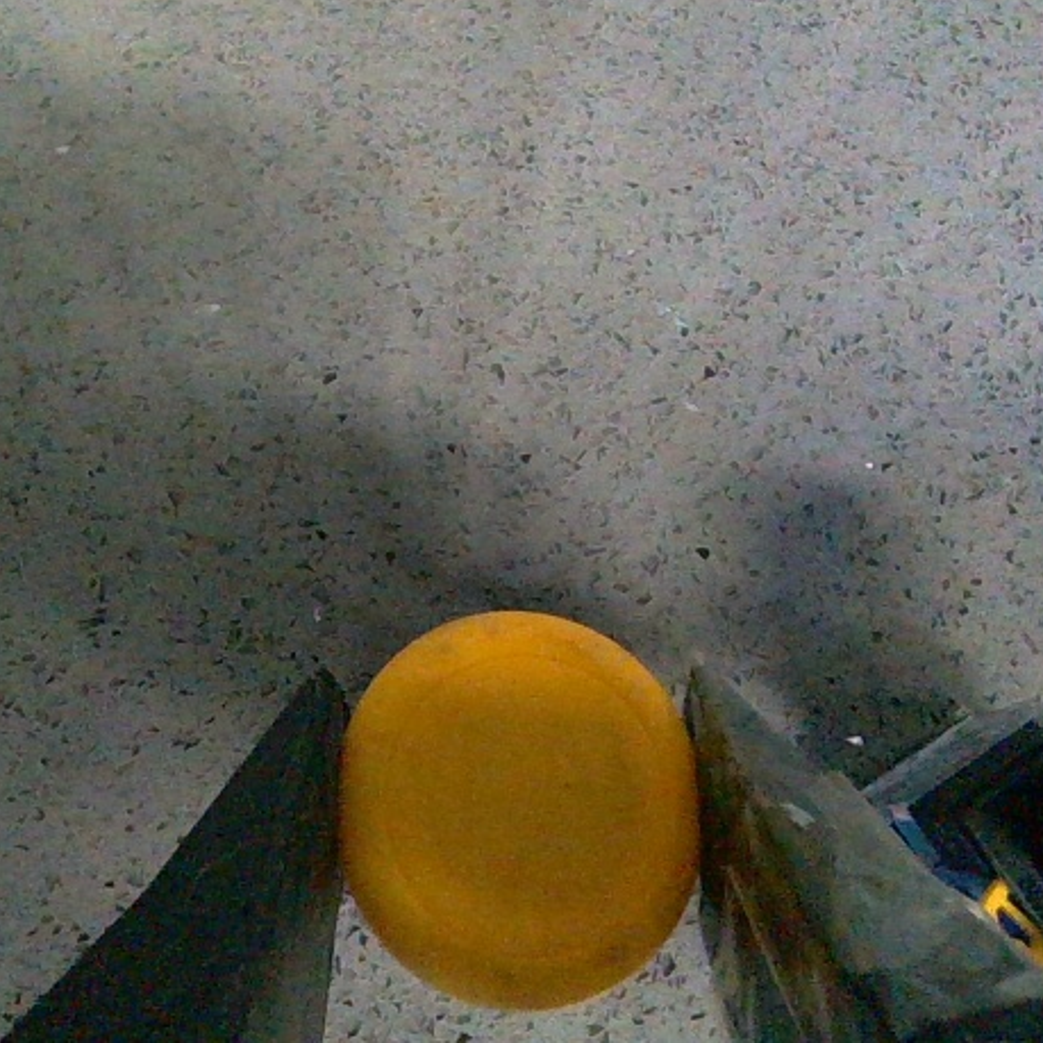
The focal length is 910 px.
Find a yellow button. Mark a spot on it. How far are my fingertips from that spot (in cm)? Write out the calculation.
Where the fingertips would meet: pixel (501, 702), depth ≈ 10.2 cm
Yellow button: pixel (519, 807), depth ≈ 8.6 cm
Ahead = object depth − fingertip depth = 8.6 − 10.2 = -1.6 cm
Right of the fingertips ≈ 0.0 cm
Down from the fingertips ≈ 0.7 cm
Distance = √(ahead² + right² + down²) = √((-1.6)² + 0.0² + 0.7²) = 1.7 cm
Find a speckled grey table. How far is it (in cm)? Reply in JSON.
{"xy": [266, 294], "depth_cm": 19.9}
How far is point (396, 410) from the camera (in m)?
0.189
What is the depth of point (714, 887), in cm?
9.1
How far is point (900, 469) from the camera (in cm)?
18.6
